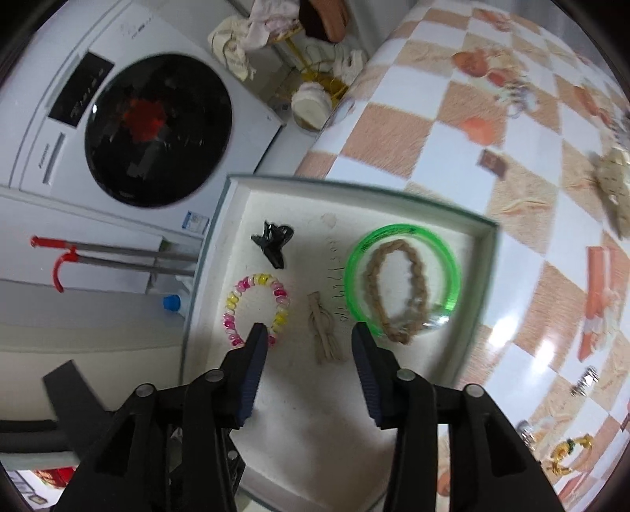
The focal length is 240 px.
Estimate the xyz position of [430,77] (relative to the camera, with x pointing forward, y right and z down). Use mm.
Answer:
(160, 119, -188)

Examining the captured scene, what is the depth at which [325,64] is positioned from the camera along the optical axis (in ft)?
2.420

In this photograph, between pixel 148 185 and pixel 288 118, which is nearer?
pixel 148 185

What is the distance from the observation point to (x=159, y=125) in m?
0.504

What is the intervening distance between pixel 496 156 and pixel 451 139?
4.1cm

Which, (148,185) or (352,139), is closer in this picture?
(352,139)

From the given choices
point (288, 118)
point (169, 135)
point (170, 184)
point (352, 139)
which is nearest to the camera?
point (352, 139)

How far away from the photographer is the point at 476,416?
52mm

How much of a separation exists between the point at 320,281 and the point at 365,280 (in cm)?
3.5

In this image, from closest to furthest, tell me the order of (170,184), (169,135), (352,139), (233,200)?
(352,139), (233,200), (169,135), (170,184)

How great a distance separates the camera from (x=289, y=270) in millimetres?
194

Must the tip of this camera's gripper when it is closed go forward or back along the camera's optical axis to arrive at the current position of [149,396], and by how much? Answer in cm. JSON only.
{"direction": "back", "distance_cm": 6.7}

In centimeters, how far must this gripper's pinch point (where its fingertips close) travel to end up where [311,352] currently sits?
5.7

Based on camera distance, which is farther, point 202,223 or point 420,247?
point 202,223

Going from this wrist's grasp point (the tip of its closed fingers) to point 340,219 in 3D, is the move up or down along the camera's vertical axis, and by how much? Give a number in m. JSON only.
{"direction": "up", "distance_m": 0.074}

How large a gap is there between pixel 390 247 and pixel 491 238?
6.9 centimetres

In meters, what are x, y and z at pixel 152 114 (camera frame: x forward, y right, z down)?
(0.463, -0.434, -0.429)

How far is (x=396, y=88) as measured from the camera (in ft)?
0.570

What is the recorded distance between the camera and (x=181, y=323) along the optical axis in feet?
2.511

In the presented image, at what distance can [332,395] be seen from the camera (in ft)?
0.551

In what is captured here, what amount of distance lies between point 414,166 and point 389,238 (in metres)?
0.065

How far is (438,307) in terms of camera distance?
5.55 inches

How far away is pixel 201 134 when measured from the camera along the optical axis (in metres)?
0.641

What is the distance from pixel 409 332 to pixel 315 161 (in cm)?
16.0

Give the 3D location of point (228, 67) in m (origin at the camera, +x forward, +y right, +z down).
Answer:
(0.535, -0.253, -0.635)

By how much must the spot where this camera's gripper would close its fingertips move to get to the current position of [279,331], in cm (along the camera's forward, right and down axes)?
(6.1, -2.5, 1.4)

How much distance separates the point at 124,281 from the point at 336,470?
861mm
